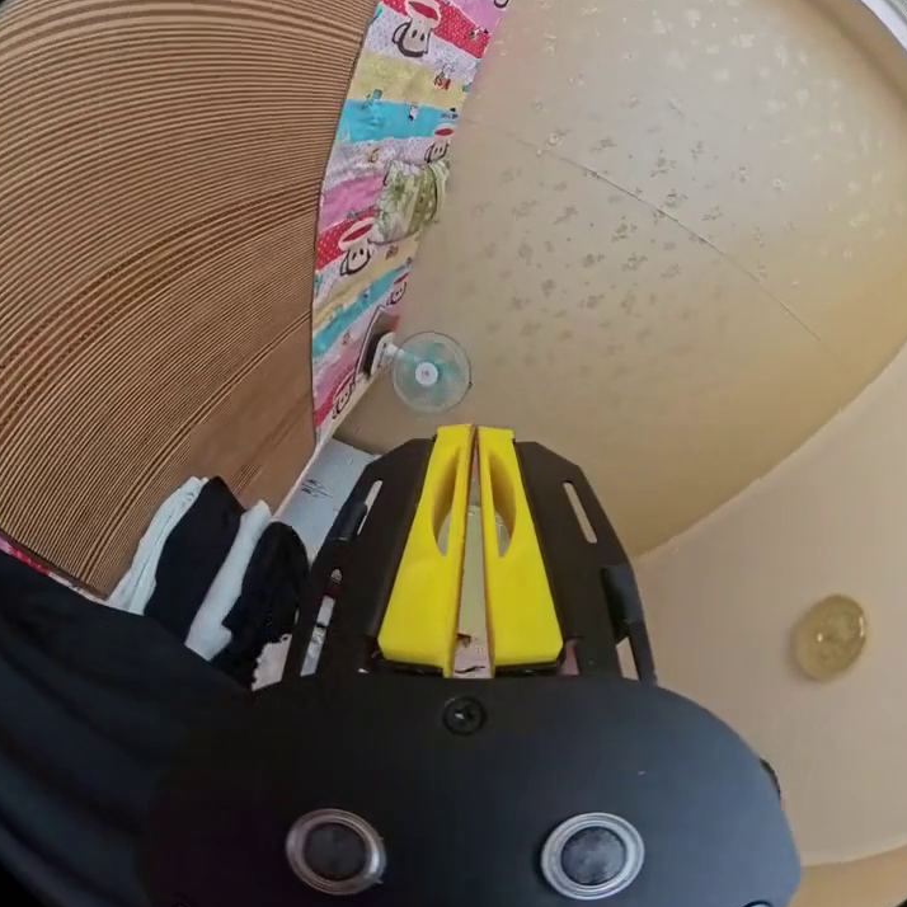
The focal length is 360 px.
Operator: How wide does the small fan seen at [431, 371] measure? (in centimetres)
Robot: 31.3 centimetres
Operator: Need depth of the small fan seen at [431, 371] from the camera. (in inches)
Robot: 54.2 inches
